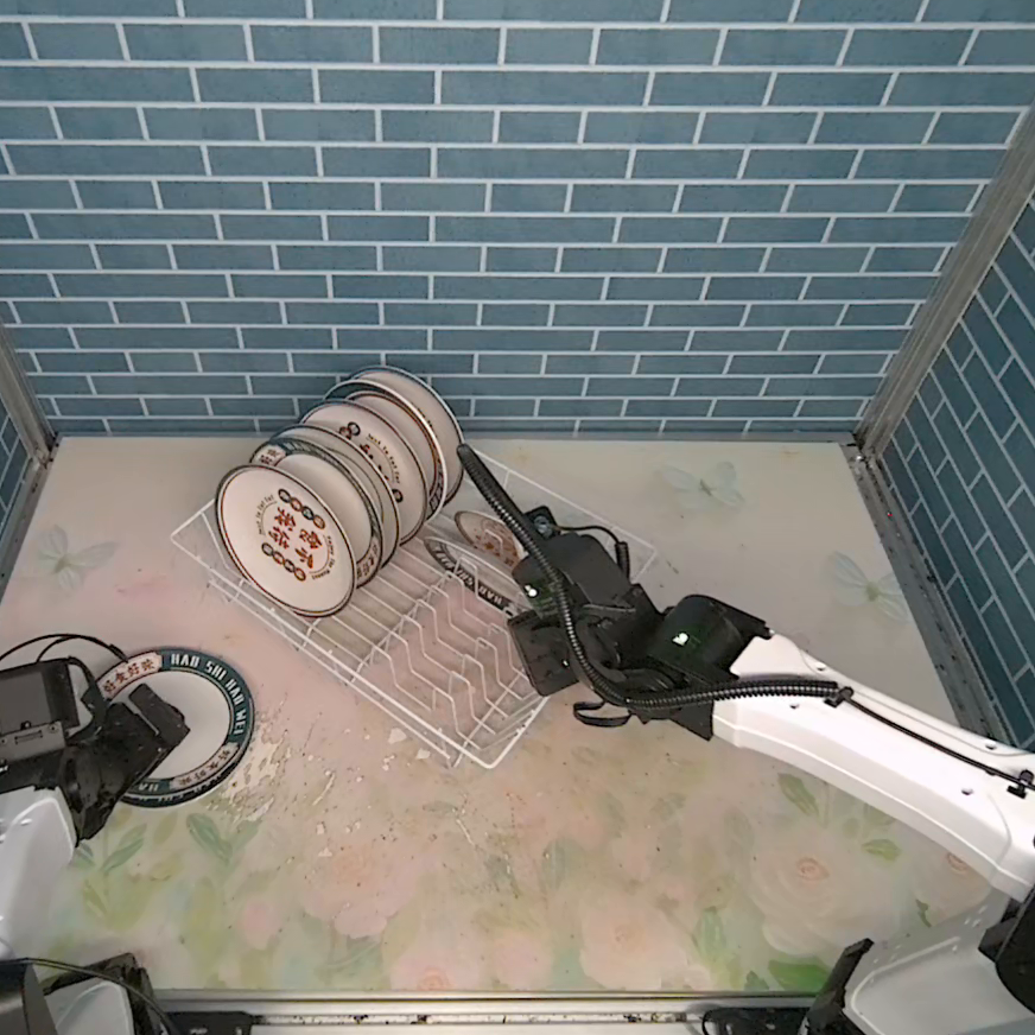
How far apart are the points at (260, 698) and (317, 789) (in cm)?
12.6
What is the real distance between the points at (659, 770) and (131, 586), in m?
0.656
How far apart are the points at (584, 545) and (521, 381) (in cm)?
63.6
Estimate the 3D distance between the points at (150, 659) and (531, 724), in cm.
43.2
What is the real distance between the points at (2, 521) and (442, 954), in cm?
80.8
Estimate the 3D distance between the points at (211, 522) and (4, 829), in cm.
50.0
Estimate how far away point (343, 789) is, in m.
0.912
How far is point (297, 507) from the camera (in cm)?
96.5
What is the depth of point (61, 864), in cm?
58.4
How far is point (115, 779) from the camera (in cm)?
75.8
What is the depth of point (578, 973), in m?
0.803
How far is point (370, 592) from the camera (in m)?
1.037
